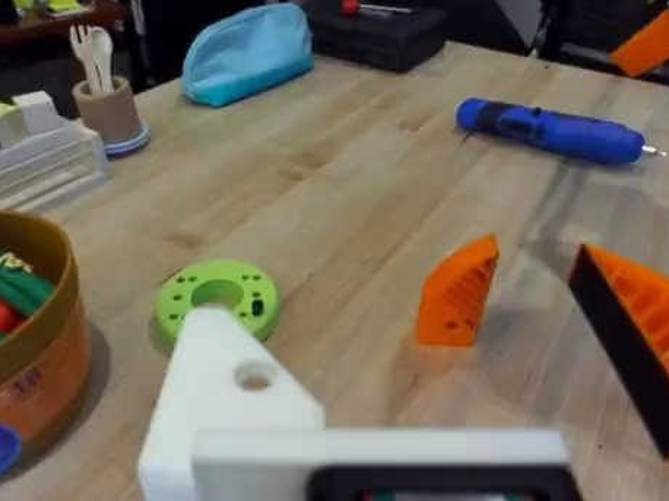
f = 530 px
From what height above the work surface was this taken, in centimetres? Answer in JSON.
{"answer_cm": 28.8}
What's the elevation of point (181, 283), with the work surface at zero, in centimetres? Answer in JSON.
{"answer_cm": 1.6}
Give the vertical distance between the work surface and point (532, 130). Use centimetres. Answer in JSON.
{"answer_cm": 2.6}
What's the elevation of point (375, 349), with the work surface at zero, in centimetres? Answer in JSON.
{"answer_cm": 0.0}
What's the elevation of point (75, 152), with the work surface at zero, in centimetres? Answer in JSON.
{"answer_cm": 3.4}
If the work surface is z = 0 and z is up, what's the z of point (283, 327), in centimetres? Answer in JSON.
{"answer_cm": 0.0}
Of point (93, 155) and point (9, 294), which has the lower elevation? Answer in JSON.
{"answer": "point (93, 155)"}
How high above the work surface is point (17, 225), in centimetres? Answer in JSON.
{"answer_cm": 9.1}
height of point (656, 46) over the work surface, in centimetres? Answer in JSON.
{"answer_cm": 19.7}
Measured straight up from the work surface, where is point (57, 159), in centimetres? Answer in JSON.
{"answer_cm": 3.2}
